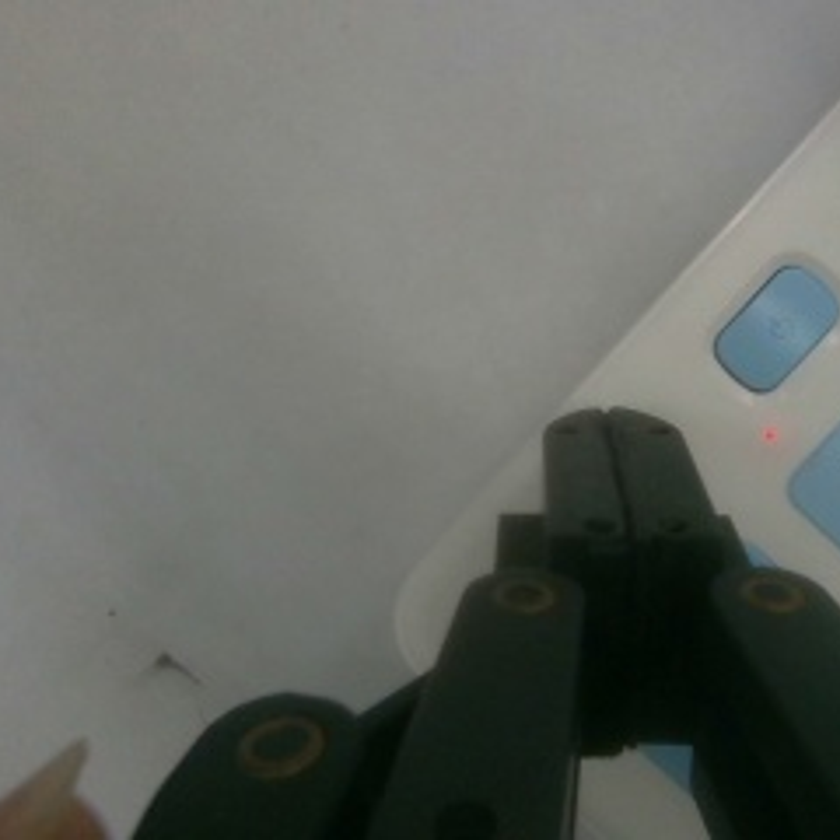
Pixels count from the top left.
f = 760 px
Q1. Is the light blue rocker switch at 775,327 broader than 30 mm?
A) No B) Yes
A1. A

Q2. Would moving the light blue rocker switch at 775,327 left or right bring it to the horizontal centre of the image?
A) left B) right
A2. A

